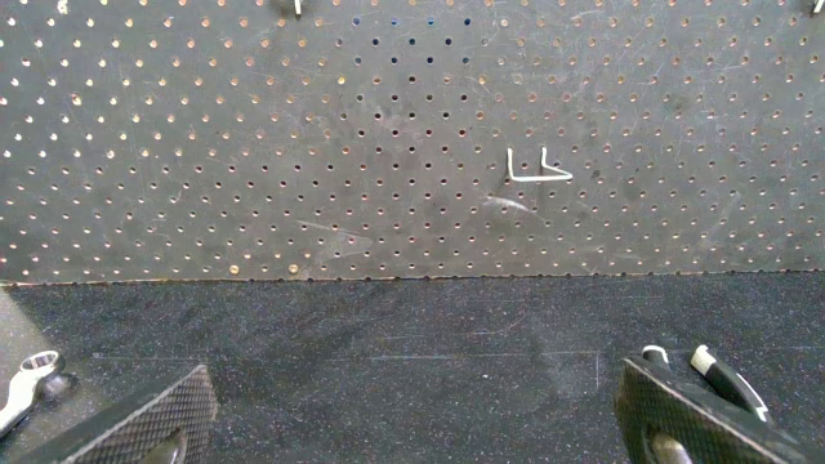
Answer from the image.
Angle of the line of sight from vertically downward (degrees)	58
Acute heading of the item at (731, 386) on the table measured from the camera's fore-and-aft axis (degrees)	13
